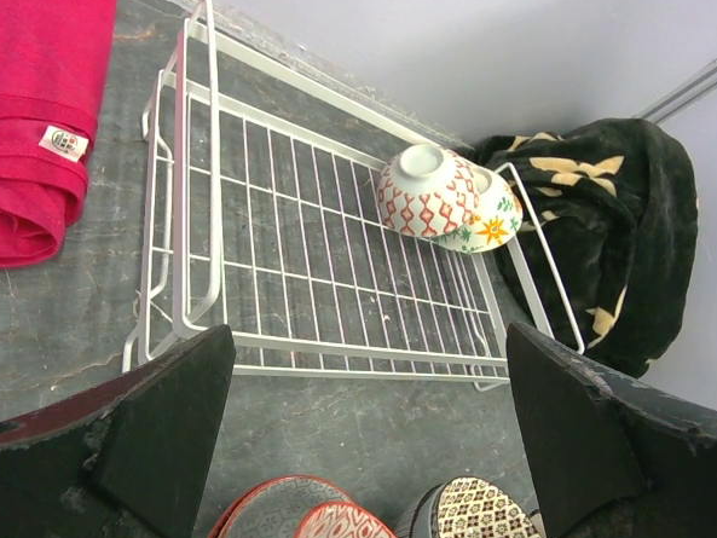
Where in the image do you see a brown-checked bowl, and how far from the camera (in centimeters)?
(493,530), 34.1 centimeters

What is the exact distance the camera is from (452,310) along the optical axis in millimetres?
601

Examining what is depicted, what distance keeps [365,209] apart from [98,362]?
0.351 m

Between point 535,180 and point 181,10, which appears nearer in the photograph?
point 181,10

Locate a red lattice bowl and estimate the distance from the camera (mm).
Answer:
(426, 192), 478 mm

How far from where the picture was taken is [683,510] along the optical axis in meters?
0.063

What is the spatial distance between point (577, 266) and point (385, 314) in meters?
0.300

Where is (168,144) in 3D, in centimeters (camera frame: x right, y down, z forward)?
(-17.4, -11.4, 43.7)

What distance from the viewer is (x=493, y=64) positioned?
0.687 m

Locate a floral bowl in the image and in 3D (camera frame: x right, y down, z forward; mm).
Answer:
(489, 220), at (146, -54, 523)

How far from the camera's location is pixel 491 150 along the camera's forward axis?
2.645 feet

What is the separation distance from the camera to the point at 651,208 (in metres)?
0.627

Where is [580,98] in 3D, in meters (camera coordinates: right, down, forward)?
(0.374, -0.287, 0.779)

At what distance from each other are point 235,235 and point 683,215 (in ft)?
2.020

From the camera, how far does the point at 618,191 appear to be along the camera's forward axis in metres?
0.640

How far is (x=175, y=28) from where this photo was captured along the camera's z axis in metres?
0.520

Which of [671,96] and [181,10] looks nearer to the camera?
[181,10]

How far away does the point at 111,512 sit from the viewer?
81 mm

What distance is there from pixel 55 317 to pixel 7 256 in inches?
1.81

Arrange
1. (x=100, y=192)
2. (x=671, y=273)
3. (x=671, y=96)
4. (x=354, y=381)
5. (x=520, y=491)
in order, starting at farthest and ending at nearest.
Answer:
1. (x=671, y=96)
2. (x=671, y=273)
3. (x=520, y=491)
4. (x=354, y=381)
5. (x=100, y=192)
